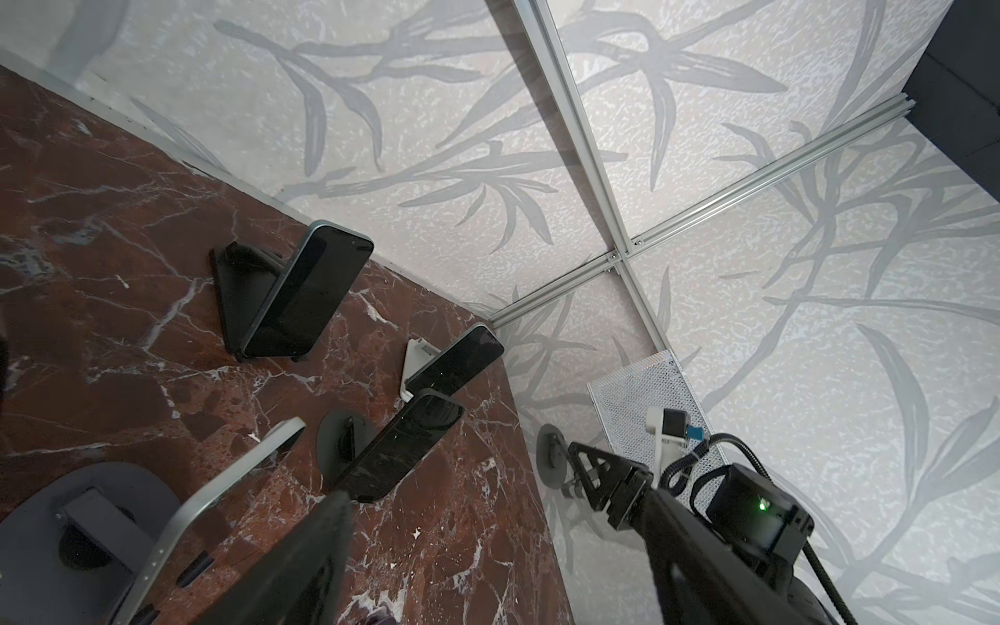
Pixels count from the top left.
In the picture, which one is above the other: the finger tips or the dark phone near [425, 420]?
the dark phone near [425, 420]
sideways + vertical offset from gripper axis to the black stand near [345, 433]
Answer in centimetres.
left: 17.5 cm / down: 21.5 cm
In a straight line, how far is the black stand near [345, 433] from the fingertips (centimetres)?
37.2 cm
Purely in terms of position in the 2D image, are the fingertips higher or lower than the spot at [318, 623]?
higher
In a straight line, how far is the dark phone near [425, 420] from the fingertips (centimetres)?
28.2 cm
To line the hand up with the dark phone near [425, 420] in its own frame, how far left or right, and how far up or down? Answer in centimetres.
left: 7.2 cm / down: 16.8 cm
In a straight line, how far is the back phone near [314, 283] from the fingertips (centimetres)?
30.6 cm
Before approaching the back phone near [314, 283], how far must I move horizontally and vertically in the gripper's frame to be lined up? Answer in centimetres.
left: 17.1 cm / down: 3.9 cm
